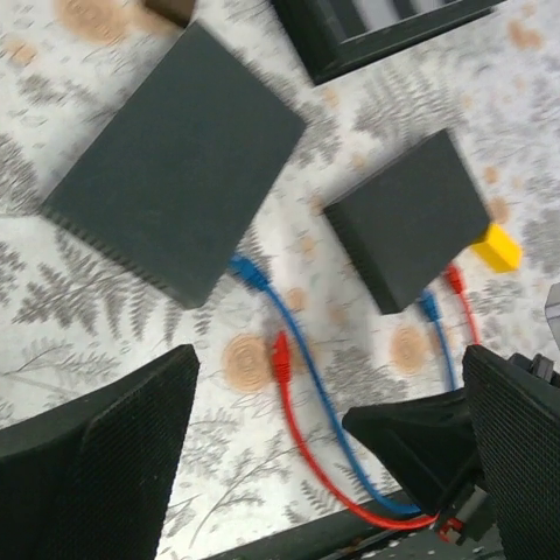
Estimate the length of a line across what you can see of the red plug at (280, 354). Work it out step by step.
True size ~ 3.5 cm
Edge pixels: (279, 333), (283, 384)
Size in the image = sqrt((283 - 279)**2 + (384 - 333)**2) = 51 px
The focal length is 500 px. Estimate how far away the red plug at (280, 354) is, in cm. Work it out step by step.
Distance from the camera = focal length * true size / size in the image = 500 * 3.5 / 51 = 34.3 cm
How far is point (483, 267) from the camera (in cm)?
50.1
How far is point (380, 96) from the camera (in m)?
0.447
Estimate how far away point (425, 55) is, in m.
0.492
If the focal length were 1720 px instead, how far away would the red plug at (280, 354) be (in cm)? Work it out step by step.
Distance from the camera = focal length * true size / size in the image = 1720 * 3.5 / 51 = 118.0 cm
